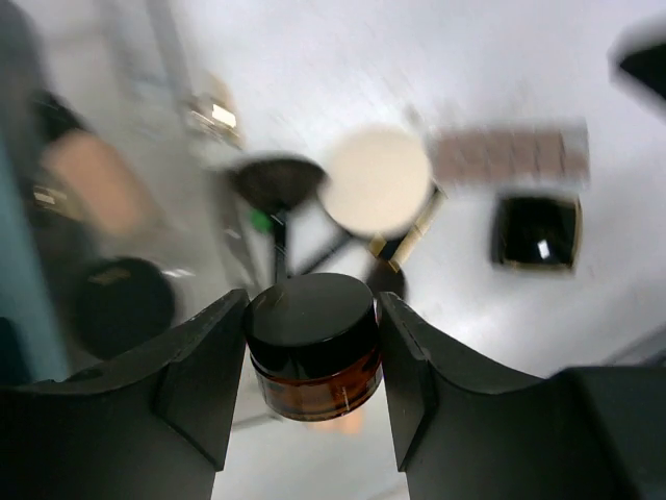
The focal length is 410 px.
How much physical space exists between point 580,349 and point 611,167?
0.160 metres

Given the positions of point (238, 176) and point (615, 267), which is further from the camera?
point (615, 267)

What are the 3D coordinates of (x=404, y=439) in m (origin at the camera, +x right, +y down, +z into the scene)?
(0.018, 0.047, 0.105)

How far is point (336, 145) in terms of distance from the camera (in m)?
0.345

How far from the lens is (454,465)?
0.217ft

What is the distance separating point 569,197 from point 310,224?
0.725 ft

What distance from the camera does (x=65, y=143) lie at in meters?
0.230

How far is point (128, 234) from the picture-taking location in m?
0.233

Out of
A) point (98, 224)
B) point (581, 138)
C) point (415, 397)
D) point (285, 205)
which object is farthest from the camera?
point (581, 138)

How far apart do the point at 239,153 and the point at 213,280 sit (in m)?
0.110

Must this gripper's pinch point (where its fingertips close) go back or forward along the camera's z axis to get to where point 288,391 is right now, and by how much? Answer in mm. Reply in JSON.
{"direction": "back", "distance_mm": 27}

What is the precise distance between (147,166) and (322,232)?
0.521 feet

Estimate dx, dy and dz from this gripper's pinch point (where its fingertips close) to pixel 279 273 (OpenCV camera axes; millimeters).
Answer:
(-41, -2, 190)

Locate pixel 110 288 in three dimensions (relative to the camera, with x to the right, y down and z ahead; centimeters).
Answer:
(-12.9, 1.8, 23.2)

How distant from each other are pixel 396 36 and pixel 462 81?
6.8 cm

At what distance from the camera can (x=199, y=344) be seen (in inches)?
3.67

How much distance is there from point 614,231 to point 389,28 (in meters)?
0.261

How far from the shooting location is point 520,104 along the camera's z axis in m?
0.347

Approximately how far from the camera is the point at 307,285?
151 mm

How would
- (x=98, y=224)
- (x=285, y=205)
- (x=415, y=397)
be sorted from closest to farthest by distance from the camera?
(x=415, y=397)
(x=98, y=224)
(x=285, y=205)

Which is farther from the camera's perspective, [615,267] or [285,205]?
[615,267]

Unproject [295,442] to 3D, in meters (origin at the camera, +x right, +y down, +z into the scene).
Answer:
(-0.035, 0.161, 0.350)

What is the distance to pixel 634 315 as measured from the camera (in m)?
0.352

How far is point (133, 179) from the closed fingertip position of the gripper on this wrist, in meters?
0.153

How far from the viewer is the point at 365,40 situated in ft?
1.129

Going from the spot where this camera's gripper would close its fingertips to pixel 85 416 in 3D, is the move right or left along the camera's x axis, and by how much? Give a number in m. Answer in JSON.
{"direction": "left", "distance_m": 0.025}

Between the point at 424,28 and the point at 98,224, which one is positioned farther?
the point at 424,28
